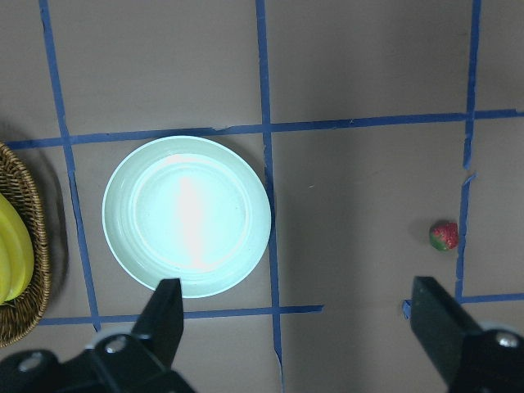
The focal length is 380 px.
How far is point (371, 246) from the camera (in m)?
0.48
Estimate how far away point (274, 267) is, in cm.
49.0
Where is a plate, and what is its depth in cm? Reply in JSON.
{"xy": [186, 213], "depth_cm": 46.7}
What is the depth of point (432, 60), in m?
0.44
